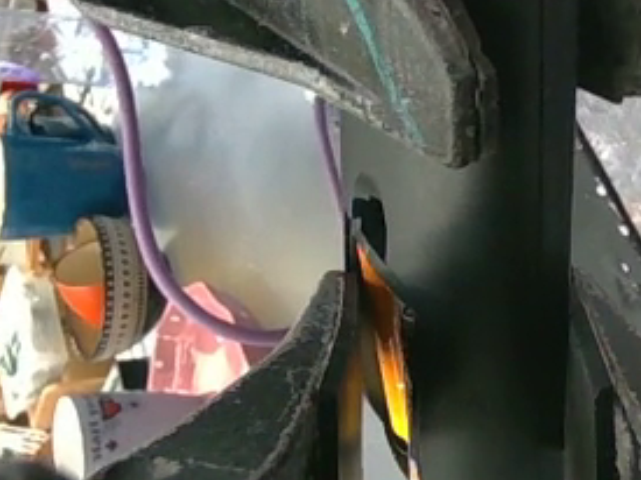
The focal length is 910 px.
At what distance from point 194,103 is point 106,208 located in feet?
0.432

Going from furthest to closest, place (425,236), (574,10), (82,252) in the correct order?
(82,252) → (425,236) → (574,10)

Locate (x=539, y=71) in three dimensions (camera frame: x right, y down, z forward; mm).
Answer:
(23, -18, 92)

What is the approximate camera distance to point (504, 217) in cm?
10.5

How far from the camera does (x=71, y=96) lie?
881 mm

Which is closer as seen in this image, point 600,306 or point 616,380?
point 616,380

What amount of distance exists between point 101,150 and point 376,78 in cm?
71.5

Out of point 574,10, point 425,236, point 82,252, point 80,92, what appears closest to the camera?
point 574,10

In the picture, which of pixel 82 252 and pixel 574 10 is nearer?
pixel 574 10

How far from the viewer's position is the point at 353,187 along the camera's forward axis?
0.129 metres

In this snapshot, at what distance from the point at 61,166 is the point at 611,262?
1.754 feet

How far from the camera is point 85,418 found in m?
0.615

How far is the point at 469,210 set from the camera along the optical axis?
4.15 inches

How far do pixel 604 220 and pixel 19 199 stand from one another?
529 mm

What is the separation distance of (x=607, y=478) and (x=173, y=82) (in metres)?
0.703

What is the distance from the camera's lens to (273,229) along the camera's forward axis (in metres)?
0.593

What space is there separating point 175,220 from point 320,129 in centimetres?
25.6

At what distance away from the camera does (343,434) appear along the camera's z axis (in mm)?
85

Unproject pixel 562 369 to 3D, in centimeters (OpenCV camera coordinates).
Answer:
(3.2, 1.7, 11.9)

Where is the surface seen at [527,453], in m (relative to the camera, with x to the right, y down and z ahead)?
(0.028, 0.029, 0.123)

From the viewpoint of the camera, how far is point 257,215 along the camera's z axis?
0.614 metres

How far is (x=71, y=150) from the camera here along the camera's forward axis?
775mm
